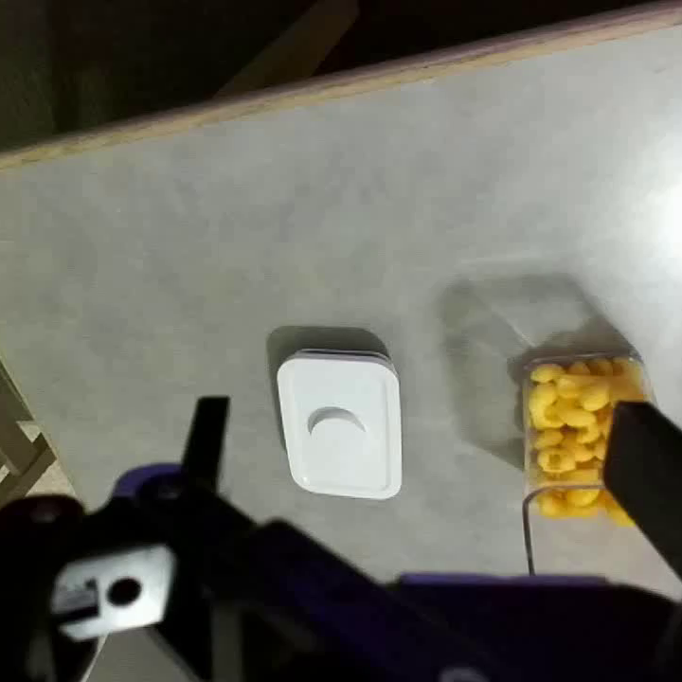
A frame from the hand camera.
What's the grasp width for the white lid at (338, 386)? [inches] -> 4.3 inches
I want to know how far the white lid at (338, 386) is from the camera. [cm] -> 60.1 centimetres
